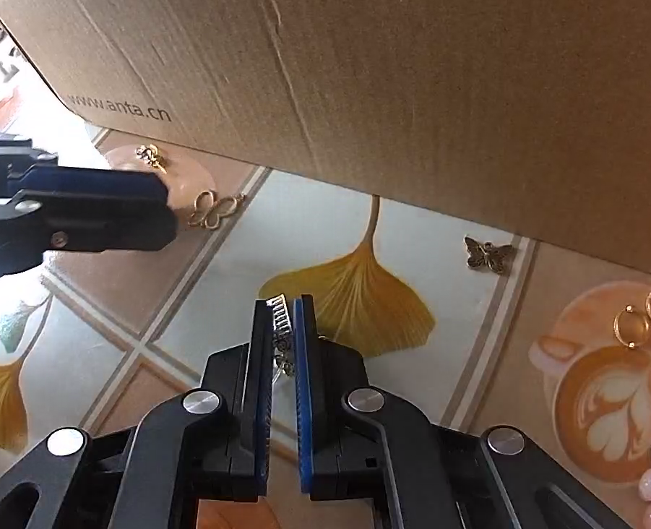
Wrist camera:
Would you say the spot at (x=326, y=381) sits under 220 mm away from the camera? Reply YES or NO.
YES

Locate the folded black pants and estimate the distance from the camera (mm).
I can't tell, because I don't see any folded black pants.

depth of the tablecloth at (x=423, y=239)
Around 141 mm.

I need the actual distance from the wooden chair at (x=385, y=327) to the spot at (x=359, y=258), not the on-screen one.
There isn't a wooden chair in this view.

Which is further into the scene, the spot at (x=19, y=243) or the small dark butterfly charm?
The more distant is the small dark butterfly charm.

